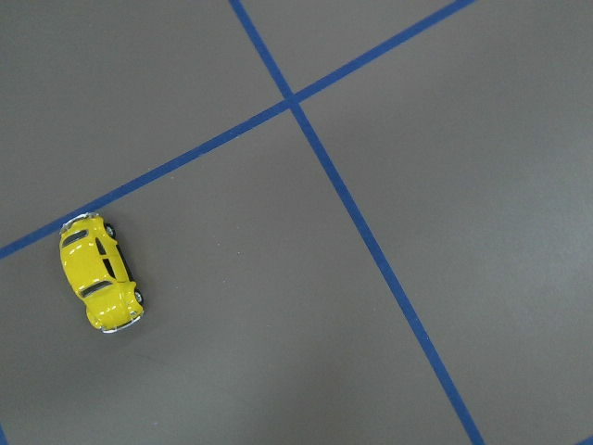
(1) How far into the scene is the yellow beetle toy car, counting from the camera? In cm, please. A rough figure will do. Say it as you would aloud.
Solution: Thirty-eight centimetres.
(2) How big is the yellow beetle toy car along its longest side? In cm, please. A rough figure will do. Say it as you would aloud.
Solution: Eleven centimetres.
